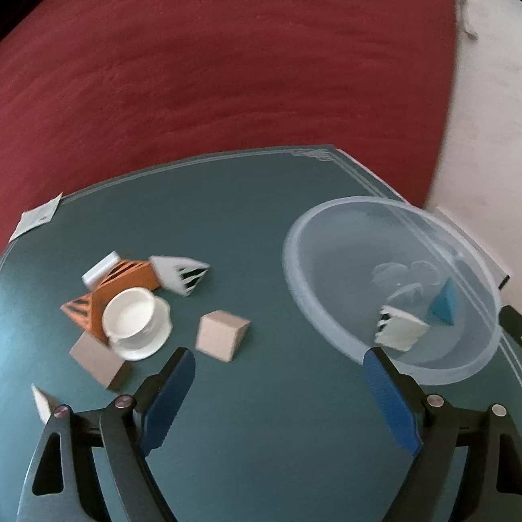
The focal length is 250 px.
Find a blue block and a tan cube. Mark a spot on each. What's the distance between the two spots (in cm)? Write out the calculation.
Blue block: pixel (444, 305), depth ≈ 19.8 cm
Tan cube: pixel (221, 335), depth ≈ 17.4 cm
Offset in the image plane ≈ 19.9 cm
Depth offset = 19.8 - 17.4 = 2.4 cm
Distance = √(offset in the image plane² + depth offset²) = √(19.9² + 2.4²) = 20.0 cm
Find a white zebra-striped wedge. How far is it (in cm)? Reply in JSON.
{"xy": [400, 331], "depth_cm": 16.8}
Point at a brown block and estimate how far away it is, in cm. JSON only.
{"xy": [99, 361], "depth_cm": 14.8}
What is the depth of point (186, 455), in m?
0.12
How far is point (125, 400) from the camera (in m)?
0.06
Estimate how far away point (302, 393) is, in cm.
16.1
